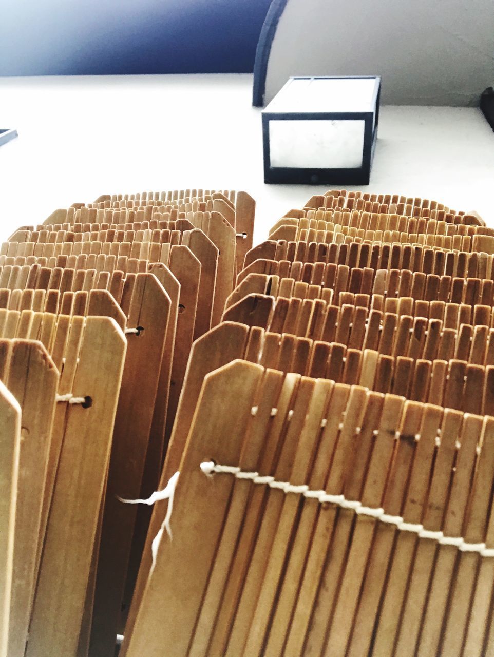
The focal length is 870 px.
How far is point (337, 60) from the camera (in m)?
2.003
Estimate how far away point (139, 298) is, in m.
0.823
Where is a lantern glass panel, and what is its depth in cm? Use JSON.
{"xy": [317, 143], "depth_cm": 158.2}
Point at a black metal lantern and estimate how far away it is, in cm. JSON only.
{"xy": [321, 131], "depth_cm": 157.1}
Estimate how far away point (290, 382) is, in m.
0.750
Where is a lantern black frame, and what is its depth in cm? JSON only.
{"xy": [316, 116], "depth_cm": 155.9}
